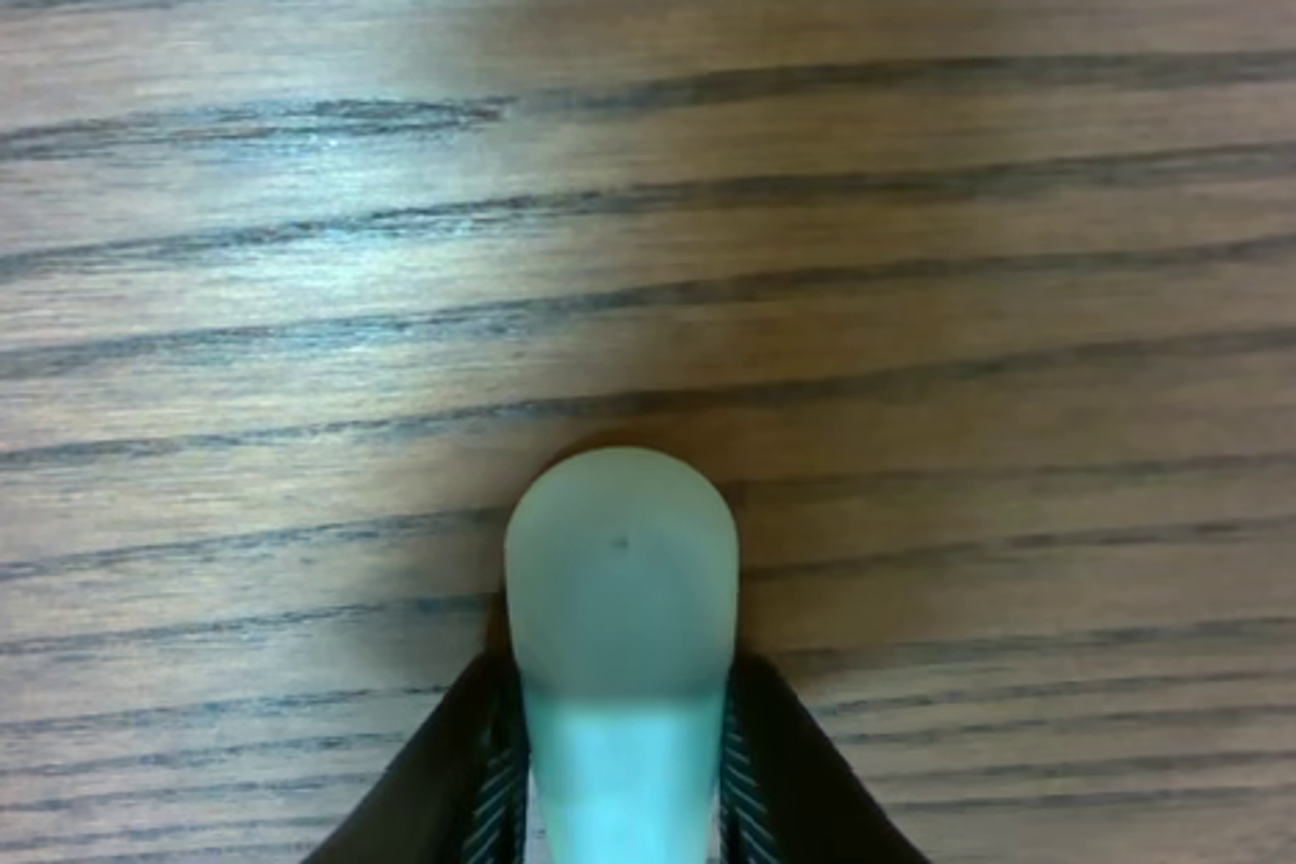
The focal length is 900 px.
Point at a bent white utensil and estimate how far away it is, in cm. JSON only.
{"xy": [624, 530], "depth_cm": 8.3}
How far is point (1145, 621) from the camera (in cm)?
9.4
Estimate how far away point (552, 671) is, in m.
0.086
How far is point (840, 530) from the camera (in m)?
0.090
